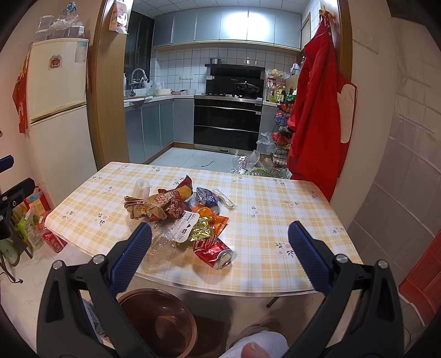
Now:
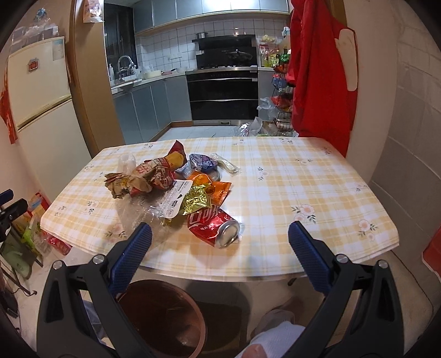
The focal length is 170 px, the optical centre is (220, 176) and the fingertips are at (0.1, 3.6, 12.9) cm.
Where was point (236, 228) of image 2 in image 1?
[230, 255]
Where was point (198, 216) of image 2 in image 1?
[202, 243]
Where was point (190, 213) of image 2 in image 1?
[196, 240]
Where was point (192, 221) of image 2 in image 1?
[197, 246]
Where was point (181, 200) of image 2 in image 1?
[190, 229]
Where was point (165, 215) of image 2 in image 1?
[176, 239]
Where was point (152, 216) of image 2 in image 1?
[166, 239]
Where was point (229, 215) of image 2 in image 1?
[225, 244]
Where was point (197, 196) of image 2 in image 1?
[202, 227]
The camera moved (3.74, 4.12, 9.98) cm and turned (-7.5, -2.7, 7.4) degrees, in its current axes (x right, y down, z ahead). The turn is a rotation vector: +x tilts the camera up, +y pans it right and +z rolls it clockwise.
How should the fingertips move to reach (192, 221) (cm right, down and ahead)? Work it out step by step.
Same point in image 1: (197, 246)
Lens distortion: small
Without the rotation = (197, 246) rotated by (7.5, 2.7, -7.4) degrees = (213, 223)
Disparity in x = 213 - 192 = 21 px
Pixels from centre = 213 - 220 = -7 px
Depth = (focal length · move right - pixels from centre · move ahead) / disparity = (170 · 3.74 - (-7) · 9.98) / 21 = (635.8 - (-69.86)) / 21 = 705.66 / 21 = 33.6 cm
Right of the camera ≈ -5.8 cm
Down from the camera ≈ 9.1 cm
From the fingertips = (right, down, depth) - fingertips = (-5.8, 9.1, 33.6) - (0.1, 3.6, 12.9) = (-5.9, 5.5, 20.7) cm
Between the fingers? no
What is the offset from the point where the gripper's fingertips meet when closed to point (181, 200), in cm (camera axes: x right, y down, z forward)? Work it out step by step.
Same point in image 1: (190, 229)
Lens distortion: small
Without the rotation = (190, 229) rotated by (7.5, 2.7, -7.4) degrees = (204, 208)
Disparity in x = 204 - 181 = 23 px
Pixels from centre = 204 - 220 = -16 px
Depth = (focal length · move right - pixels from centre · move ahead) / disparity = (170 · 3.74 - (-16) · 9.98) / 23 = (635.8 - (-159.68)) / 23 = 795.48 / 23 = 34.6 cm
Right of the camera ≈ -8.2 cm
Down from the camera ≈ 5.0 cm
From the fingertips = (right, down, depth) - fingertips = (-8.2, 5.0, 34.6) - (0.1, 3.6, 12.9) = (-8.3, 1.4, 21.7) cm
Between the fingers? no
